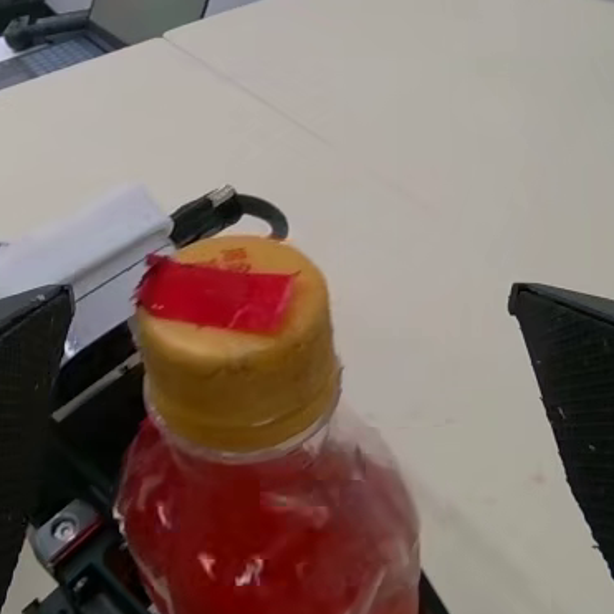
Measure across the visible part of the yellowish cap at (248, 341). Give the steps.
Real size: about 2.7 cm
Opposite edges: (142, 358), (332, 329)
Size in pixels = sqrt((332 - 142)^2 + (358 - 329)^2) = 192 px
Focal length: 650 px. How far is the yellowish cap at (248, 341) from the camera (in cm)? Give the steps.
Distance from the camera = focal length * real size / size in pixels = 650 * 2.7 / 192 = 9.1 cm
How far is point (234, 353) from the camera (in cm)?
8.4
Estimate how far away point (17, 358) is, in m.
0.081
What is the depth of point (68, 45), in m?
1.113
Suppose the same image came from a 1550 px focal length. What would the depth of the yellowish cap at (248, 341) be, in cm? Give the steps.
Distance from the camera = focal length * real size / size in pixels = 1550 * 2.7 / 192 = 21.8 cm
